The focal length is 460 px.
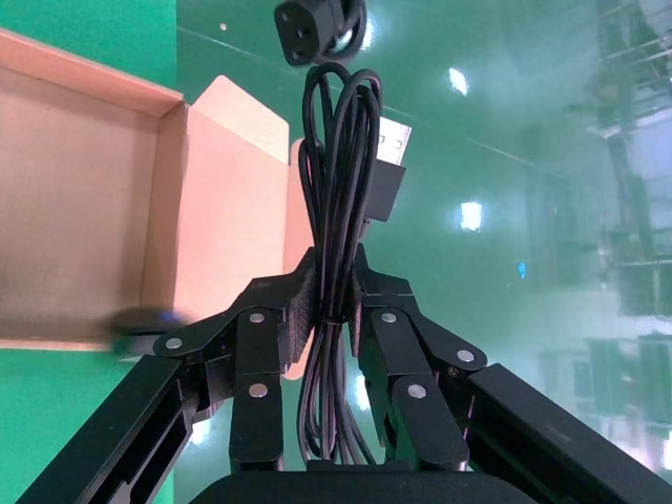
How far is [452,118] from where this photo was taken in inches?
66.62

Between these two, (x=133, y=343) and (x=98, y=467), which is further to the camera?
(x=133, y=343)

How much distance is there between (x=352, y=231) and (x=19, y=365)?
35.7 cm

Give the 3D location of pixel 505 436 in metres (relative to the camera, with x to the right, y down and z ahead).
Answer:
(0.032, 0.035, 0.089)

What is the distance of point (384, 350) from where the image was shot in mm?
100

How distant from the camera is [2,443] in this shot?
0.345m

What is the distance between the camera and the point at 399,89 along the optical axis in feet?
4.957

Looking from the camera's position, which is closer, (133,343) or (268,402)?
(268,402)

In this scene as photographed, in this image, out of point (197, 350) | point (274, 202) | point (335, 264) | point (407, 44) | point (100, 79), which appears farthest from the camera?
point (407, 44)

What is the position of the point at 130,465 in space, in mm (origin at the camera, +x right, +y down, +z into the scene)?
(-36, 38, 78)

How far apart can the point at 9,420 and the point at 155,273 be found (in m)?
0.166

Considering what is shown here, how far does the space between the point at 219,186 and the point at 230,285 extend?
0.341ft

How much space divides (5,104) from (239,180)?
0.223m

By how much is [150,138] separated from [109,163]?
0.051m

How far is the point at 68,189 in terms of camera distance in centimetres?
39.5

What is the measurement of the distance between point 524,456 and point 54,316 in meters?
0.399

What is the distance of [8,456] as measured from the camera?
347mm

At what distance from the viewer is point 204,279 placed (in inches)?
17.38

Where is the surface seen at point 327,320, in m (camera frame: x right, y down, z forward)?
(-0.003, 0.022, 0.144)

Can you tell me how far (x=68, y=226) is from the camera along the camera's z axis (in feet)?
1.283

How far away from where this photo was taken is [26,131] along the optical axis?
377mm

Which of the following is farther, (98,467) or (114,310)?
(114,310)

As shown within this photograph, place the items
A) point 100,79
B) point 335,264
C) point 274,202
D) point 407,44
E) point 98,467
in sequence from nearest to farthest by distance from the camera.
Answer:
point 98,467
point 335,264
point 100,79
point 274,202
point 407,44
